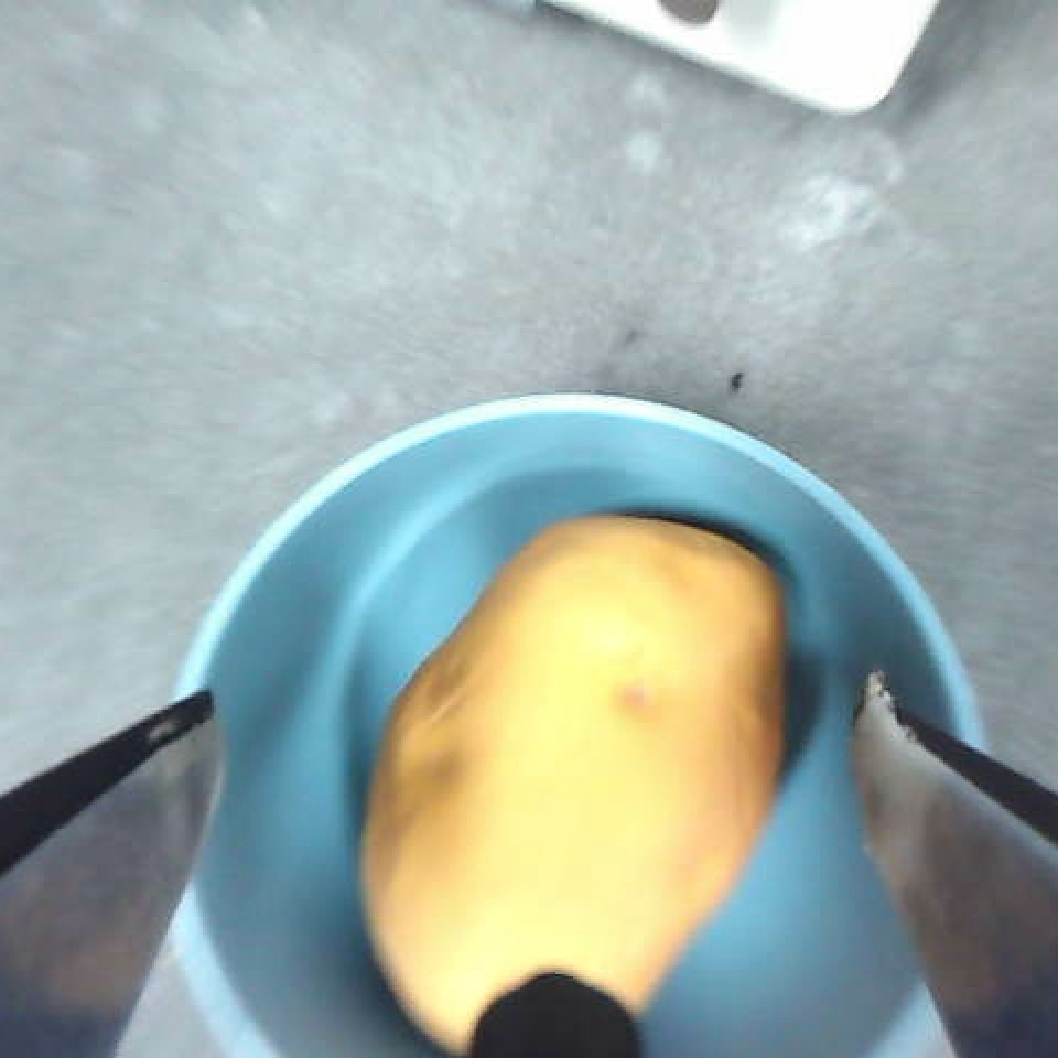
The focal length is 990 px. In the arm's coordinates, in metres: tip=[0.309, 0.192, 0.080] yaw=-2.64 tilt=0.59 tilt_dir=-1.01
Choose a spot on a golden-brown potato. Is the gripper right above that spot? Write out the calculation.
Golden-brown potato: at (589, 748)
Spot straight below the gripper: (539, 720)
Gap right in the image ≈ 0.008 m
Gap up in the image ≈ -0.004 m
Image right, in the arm's axes = (cos(yaw), sin(yaw)) = (cos(-2.64), sin(-2.64)) = (-0.877, -0.481)
Image up, in the arm's axes = (-sin(yaw), cos(yaw)) = (0.481, -0.877)
Move = gap right × image right + gap up × image up = 0.008 × (-0.877, -0.481) + (-0.004) × (0.481, -0.877) = (-0.009, 0.000) m
Goal = tip + move = (0.309, 0.192) + (-0.009, 0.000) = (0.300, 0.192) m
Distance to move = √((-0.009)² + 0.000²) = 0.009 m
Lined up (within 0.02 m)? 0.009 < 0.02, so yes
